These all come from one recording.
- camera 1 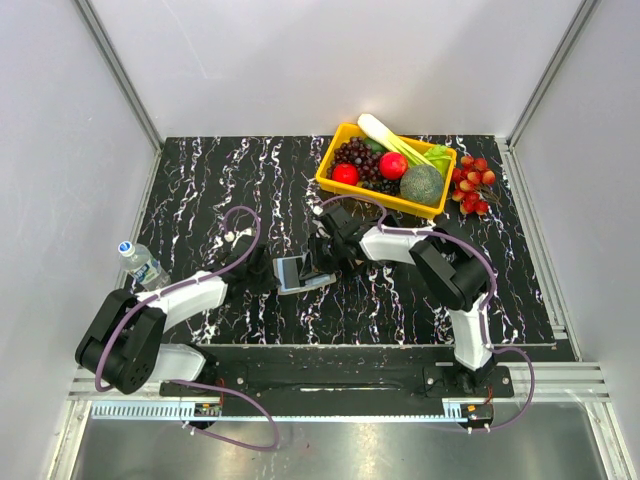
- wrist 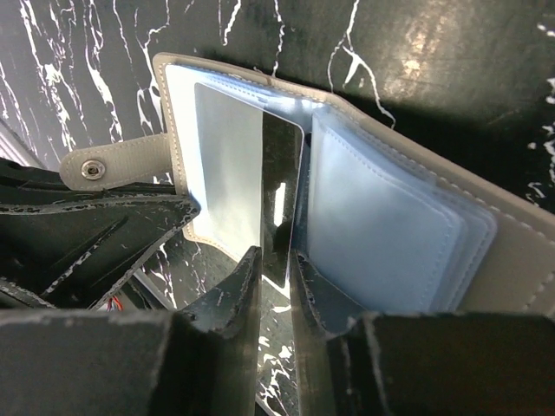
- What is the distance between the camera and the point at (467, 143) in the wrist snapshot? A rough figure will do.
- roughly 9 centimetres
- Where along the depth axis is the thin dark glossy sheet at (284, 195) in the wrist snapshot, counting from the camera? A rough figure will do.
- roughly 13 centimetres
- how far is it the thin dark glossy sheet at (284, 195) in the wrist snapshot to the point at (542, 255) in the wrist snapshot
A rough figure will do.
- roughly 8 centimetres
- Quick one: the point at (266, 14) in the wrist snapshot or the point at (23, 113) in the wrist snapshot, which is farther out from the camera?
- the point at (23, 113) in the wrist snapshot
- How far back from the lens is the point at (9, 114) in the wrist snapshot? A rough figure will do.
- roughly 40 centimetres
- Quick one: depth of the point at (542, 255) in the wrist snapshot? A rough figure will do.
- roughly 8 centimetres
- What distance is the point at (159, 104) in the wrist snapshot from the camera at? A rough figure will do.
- roughly 18 centimetres
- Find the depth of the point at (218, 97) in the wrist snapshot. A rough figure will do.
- roughly 13 centimetres
